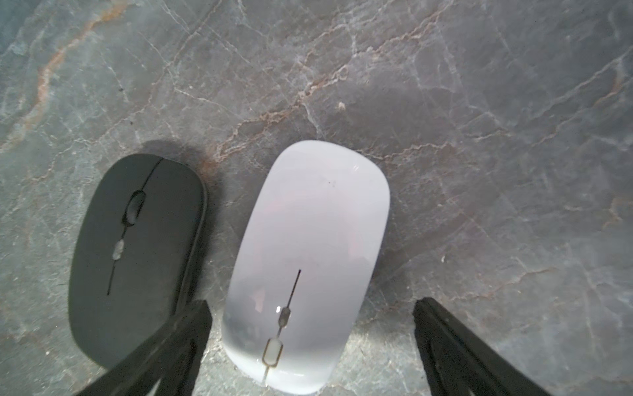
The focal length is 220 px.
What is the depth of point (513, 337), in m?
0.105
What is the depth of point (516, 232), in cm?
10.4
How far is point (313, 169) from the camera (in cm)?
9.7
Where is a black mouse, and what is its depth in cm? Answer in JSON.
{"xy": [139, 234], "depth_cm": 10.2}
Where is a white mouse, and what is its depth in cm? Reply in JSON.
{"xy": [315, 230], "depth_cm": 9.3}
